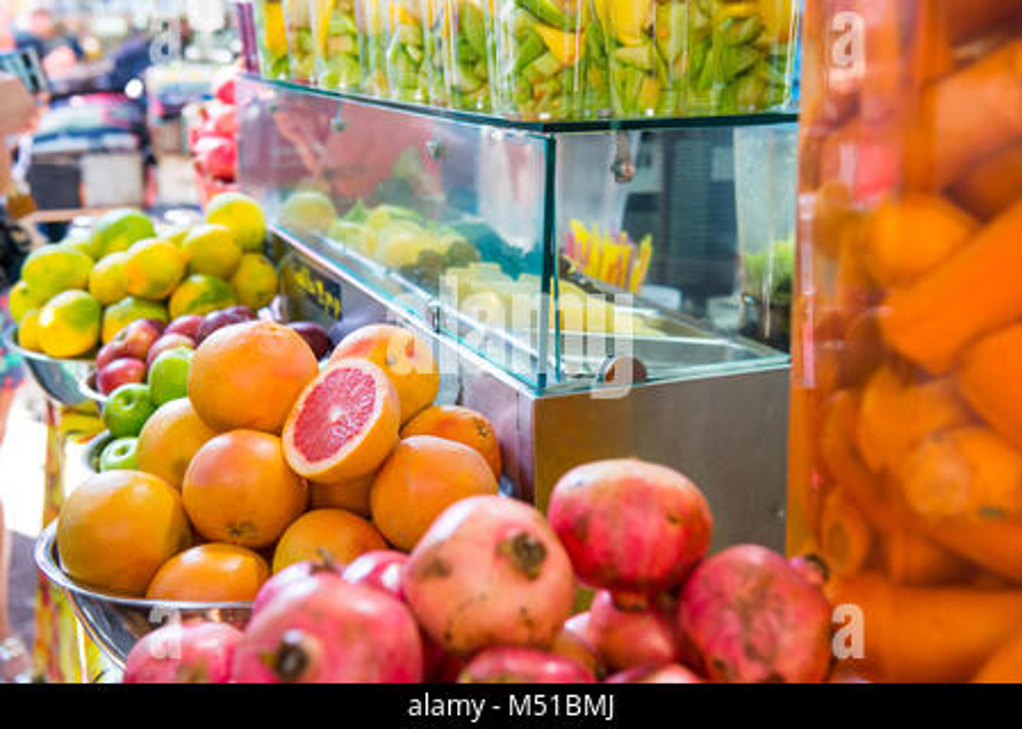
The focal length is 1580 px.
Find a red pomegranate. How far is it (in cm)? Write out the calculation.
Location: (331, 639)
Opposite edges: (240, 643), (417, 634)
Apparent span = sqrt((417 - 240)^2 + (643 - 634)^2) = 177 px
Physical span: about 9.5 cm
Depth = focal length * physical span / apparent span = 1580 * 9.5 / 177 = 84.8 cm
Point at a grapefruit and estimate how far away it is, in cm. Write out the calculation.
Location: (121, 529)
Opposite edges: (60, 557), (180, 502)
Apparent span = sqrt((180 - 60)^2 + (557 - 502)^2) = 132 px
Physical span: about 10.3 cm
Depth = focal length * physical span / apparent span = 1580 * 10.3 / 132 = 123.3 cm
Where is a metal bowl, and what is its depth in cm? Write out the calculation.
Location: (126, 611)
Opposite edges: (39, 568), (242, 625)
Apparent span = sqrt((242 - 39)^2 + (625 - 568)^2) = 211 px
Physical span: about 15.7 cm
Depth = focal length * physical span / apparent span = 1580 * 15.7 / 211 = 117.6 cm
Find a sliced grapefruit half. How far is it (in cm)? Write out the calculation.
Location: (342, 422)
Opposite edges: (303, 474), (381, 370)
Apparent span = sqrt((381 - 303)^2 + (474 - 370)^2) = 130 px
Physical span: about 10.1 cm
Depth = focal length * physical span / apparent span = 1580 * 10.1 / 130 = 122.8 cm
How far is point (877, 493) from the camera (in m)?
0.903
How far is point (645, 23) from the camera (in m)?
1.244
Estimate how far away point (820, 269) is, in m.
0.959
